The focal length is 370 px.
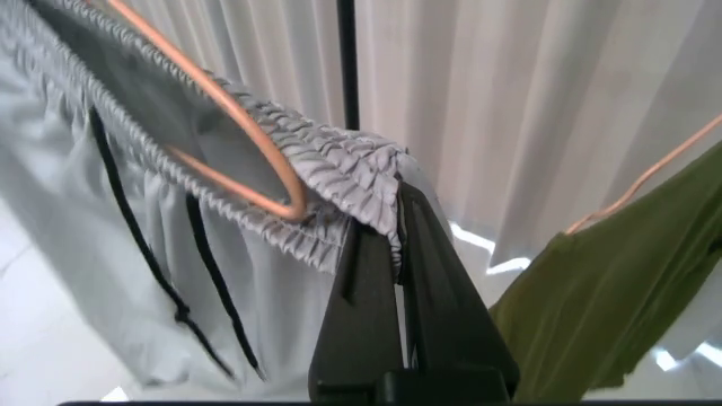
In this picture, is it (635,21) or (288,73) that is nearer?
(635,21)

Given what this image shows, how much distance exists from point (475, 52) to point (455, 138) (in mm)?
321

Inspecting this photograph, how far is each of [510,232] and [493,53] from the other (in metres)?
0.632

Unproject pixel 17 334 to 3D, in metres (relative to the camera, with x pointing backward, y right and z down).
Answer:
(-1.358, -1.291, 0.500)

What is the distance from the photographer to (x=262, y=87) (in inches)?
70.71

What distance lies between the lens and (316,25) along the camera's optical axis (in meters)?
1.364

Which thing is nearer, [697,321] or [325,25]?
[697,321]

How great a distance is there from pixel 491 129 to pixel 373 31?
20.47 inches

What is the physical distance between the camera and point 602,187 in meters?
1.027

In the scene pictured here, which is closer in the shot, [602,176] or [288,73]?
[602,176]

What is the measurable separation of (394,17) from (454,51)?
0.731ft

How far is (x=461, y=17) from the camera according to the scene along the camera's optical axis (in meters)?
1.058

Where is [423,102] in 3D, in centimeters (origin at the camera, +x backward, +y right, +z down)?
(-129.3, 23.0, -35.6)

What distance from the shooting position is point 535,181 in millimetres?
1164

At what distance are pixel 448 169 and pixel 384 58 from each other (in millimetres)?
487

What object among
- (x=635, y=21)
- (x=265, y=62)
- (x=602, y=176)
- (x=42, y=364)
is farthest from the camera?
(x=265, y=62)

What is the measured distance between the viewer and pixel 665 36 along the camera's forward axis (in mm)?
770

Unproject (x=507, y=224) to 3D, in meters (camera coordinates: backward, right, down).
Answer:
(-1.309, 0.533, 0.081)

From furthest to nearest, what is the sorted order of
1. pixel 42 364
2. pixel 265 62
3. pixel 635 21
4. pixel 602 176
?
1. pixel 265 62
2. pixel 42 364
3. pixel 602 176
4. pixel 635 21

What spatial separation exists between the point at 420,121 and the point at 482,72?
296mm

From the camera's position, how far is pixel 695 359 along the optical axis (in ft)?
3.575

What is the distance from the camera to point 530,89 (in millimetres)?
1038

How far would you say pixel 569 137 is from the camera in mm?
1029
